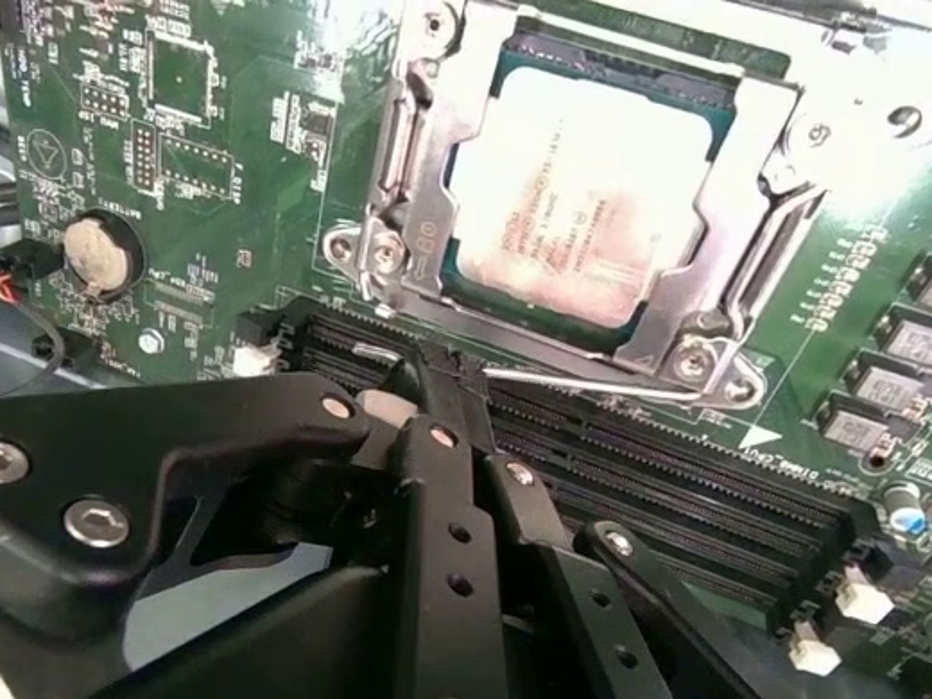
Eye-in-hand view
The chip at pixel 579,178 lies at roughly 13.3 centimetres from the camera.
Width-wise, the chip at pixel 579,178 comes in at 4.9 centimetres.
